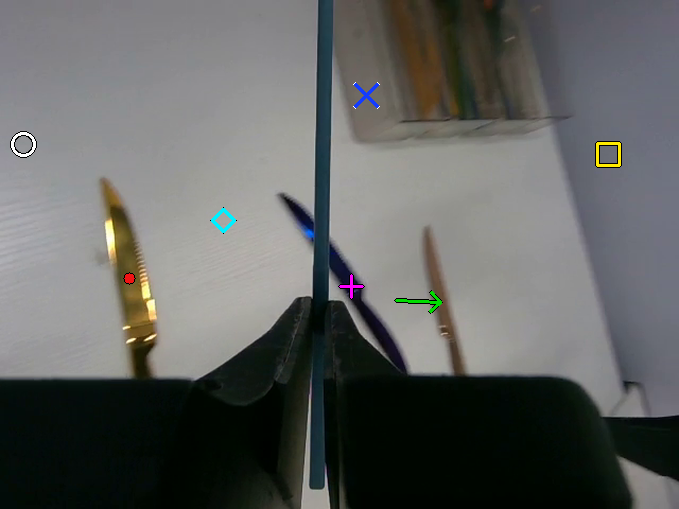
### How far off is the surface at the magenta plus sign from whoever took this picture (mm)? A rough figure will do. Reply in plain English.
From where the picture was taken, the surface at the magenta plus sign is about 380 millimeters away.

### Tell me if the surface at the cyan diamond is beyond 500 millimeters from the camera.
no

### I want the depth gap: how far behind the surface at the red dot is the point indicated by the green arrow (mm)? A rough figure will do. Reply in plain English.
The point indicated by the green arrow is more remote from the camera than the surface at the red dot by 161 millimeters.

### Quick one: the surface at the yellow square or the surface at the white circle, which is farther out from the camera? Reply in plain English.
In terms of distance to the camera, between the surface at the white circle and the surface at the yellow square the larger belongs to the surface at the yellow square.

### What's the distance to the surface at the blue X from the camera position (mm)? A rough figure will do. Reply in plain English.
Relative to the camera, the surface at the blue X sits at a depth of 393 millimeters.

